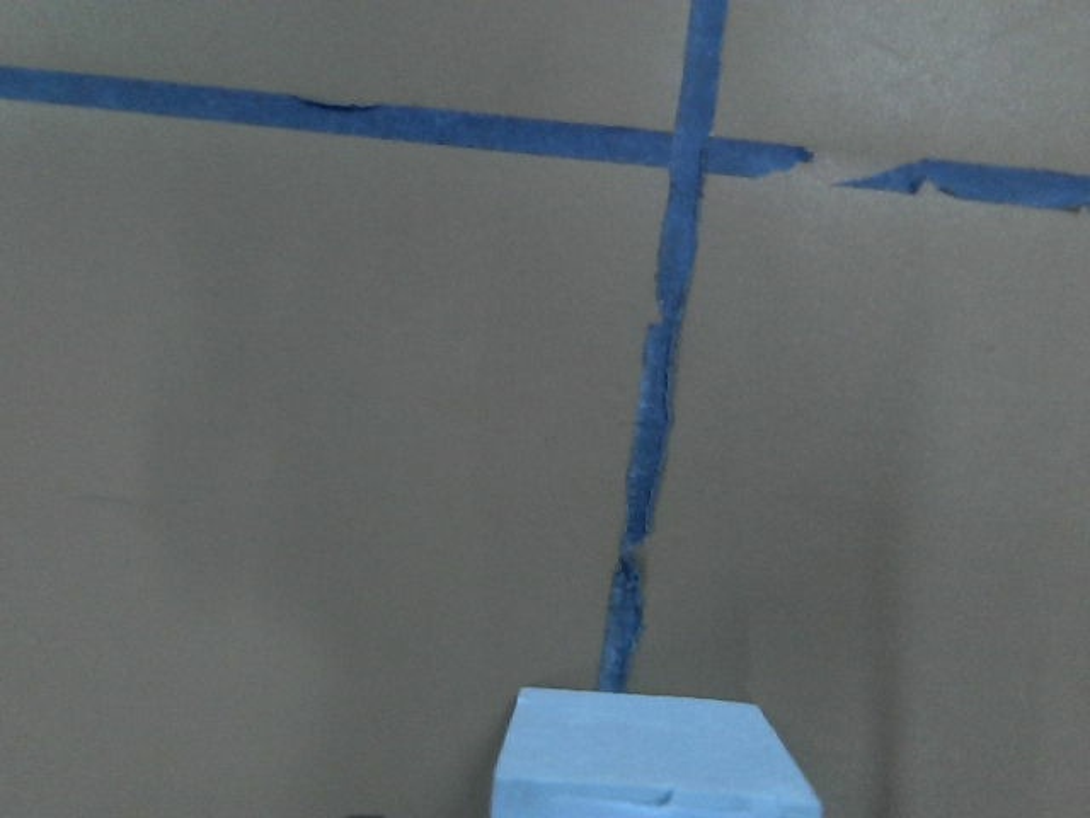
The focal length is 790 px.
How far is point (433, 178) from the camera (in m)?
0.216
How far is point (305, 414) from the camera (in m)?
0.214
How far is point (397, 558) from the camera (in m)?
0.209
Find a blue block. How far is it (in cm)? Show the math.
Location: (585, 754)
Endpoints: (501, 753), (787, 753)
Apparent size = 787 − 501 = 286 px
Actual size ≈ 6.1 cm
Distance = focal length × actual size ÷ apparent size = 790 × 6.1 ÷ 286 = 16.8 cm
